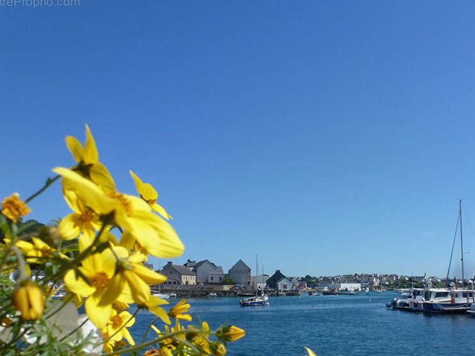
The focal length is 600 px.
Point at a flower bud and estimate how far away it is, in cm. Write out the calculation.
Pixel: (29, 300)
Edges: (24, 281), (33, 320)
Size in pixels = sqrt((33 - 24)**2 + (320 - 281)**2) = 40 px
True size ~ 1.5 cm
Distance from the camera = focal length * true size / size in pixels = 600 * 1.5 / 40 = 22.5 cm
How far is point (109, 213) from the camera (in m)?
0.230
